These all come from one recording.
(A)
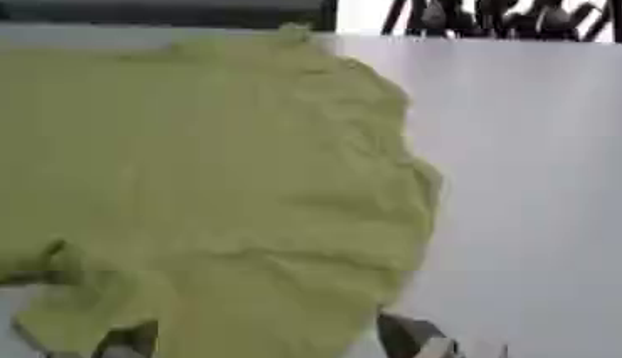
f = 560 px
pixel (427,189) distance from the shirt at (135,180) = 8.4 in.
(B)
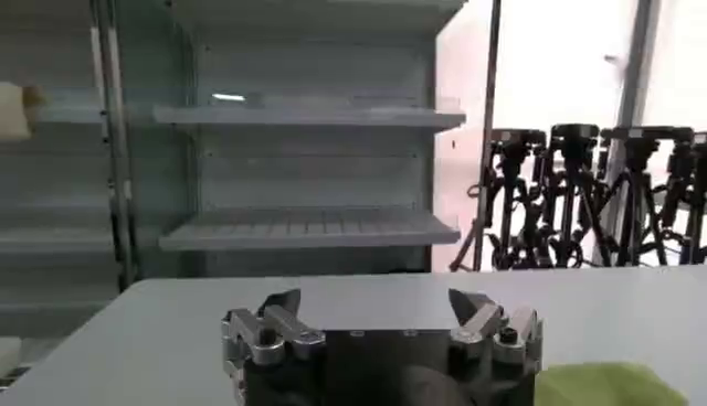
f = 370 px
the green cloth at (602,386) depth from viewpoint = 12.5 in.
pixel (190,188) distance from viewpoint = 53.0 in.
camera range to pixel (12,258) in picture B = 52.2 in.
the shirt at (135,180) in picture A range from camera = 15.9 in.
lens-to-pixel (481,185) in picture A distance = 16.6 in.
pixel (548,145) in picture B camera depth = 53.5 in.
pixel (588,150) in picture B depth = 53.2 in.
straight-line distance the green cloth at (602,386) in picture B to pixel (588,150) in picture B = 50.3 in.
